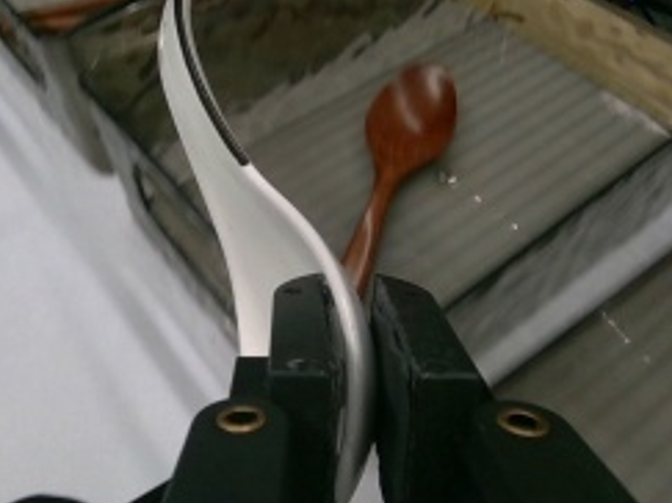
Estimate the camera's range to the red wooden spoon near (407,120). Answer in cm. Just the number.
29.1
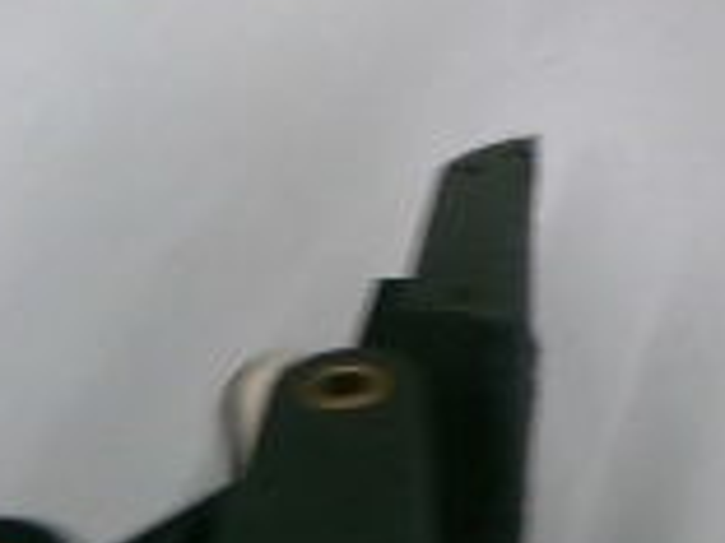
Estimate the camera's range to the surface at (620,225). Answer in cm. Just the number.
16.4
